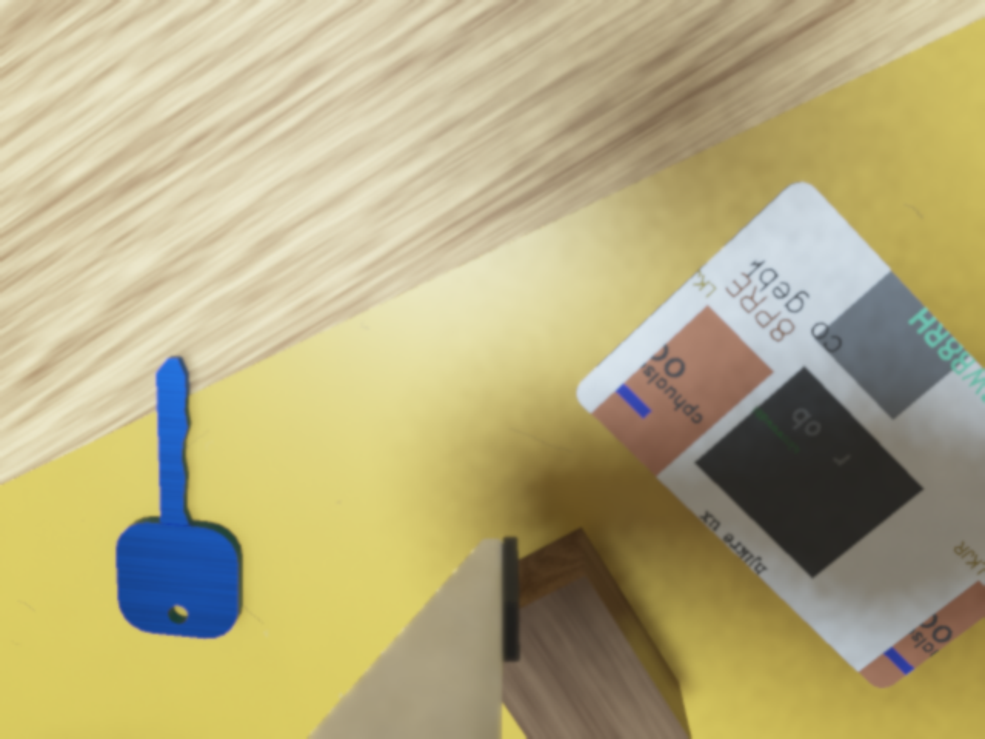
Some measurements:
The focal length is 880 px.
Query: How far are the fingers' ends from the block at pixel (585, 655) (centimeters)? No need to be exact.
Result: 4
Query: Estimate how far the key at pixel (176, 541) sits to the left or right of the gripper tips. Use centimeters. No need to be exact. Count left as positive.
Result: 11
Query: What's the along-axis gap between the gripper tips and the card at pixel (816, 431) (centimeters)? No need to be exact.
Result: 4
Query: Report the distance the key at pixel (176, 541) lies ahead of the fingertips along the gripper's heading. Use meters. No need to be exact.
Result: 0.04
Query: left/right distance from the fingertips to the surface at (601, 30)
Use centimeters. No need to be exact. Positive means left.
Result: 3
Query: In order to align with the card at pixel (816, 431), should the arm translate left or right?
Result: right
